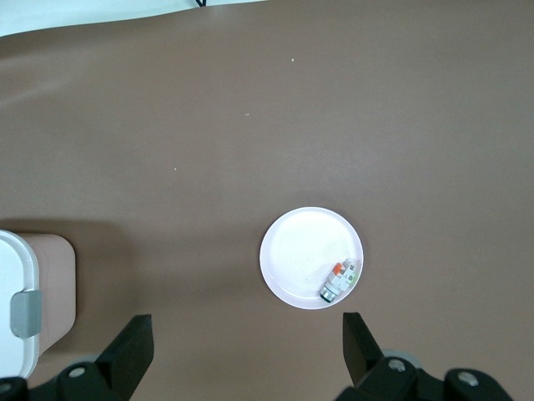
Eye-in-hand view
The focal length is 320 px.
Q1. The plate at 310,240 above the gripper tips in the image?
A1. yes

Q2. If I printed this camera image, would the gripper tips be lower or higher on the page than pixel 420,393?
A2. higher

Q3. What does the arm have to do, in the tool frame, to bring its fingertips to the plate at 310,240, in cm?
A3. 9.1 centimeters right, 5.9 centimeters down, 42.0 centimeters forward

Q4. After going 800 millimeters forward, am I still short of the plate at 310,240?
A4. no

